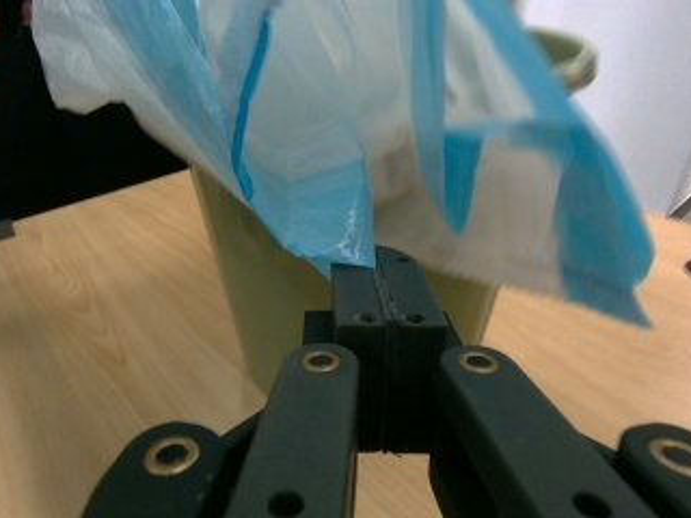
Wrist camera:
Are the camera and the bag near x=348, y=240 separated by more than 30cm?
no
what depth is point x=201, y=294 at
Reply in plain English.
Estimated at 39cm.
Estimate depth: point x=147, y=145. Reply in plain English.
Estimated at 127cm.
What's the depth to point x=353, y=363? Reply in plain English.
I'd say 7cm.
Which of the two, point x=443, y=372 or point x=48, y=121, is further from the camera? Reply in plain English.
Point x=48, y=121, I'd say.
